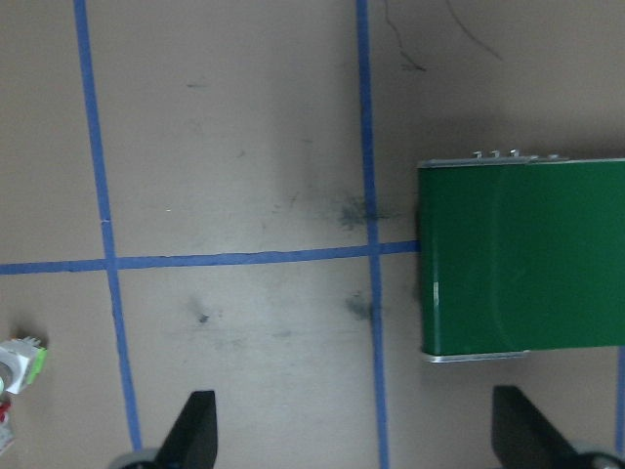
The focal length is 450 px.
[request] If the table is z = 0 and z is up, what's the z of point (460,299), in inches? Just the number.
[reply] 2.3
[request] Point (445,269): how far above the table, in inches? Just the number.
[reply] 2.2
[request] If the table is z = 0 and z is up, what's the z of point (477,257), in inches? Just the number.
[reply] 2.4
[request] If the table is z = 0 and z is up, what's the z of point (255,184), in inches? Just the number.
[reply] 0.0
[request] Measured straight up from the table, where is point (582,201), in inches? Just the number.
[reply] 2.5
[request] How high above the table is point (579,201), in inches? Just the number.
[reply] 2.5
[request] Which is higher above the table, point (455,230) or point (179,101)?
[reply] point (455,230)
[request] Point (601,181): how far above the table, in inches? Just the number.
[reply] 2.6
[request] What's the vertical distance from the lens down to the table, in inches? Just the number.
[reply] 15.5
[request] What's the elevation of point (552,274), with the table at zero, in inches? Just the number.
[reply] 2.5
